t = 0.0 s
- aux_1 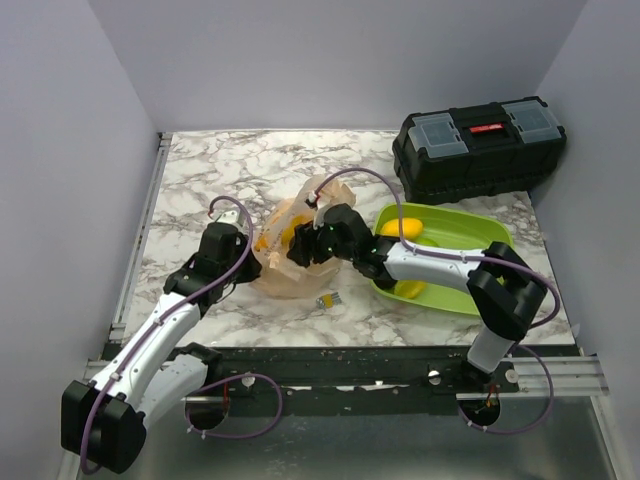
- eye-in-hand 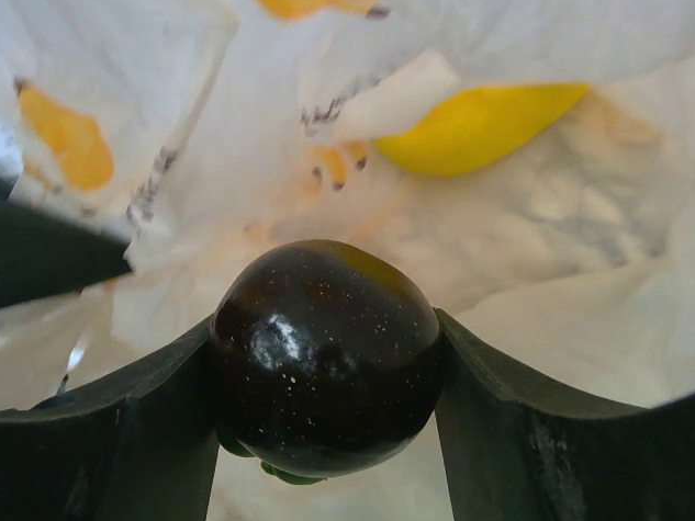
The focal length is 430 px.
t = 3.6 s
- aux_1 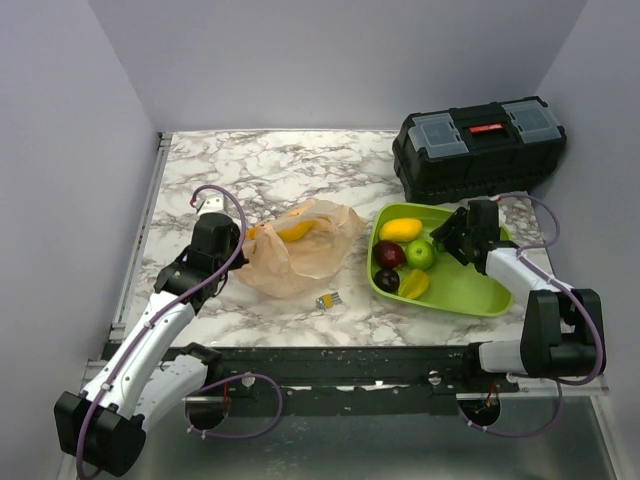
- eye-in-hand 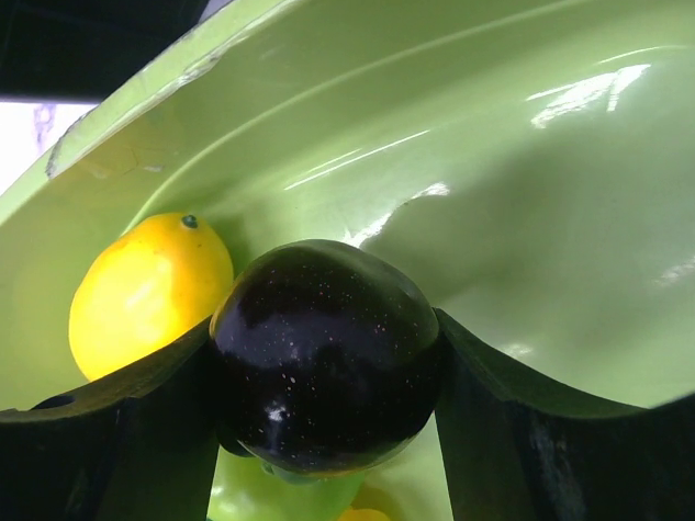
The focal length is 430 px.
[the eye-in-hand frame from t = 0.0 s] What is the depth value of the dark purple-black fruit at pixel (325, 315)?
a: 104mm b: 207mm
a
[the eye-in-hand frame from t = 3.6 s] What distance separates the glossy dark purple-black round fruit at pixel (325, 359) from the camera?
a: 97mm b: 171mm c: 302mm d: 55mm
a
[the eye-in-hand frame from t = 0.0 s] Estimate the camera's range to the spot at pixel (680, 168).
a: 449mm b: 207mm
b
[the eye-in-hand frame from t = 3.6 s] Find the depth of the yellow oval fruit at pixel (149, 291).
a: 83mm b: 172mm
b
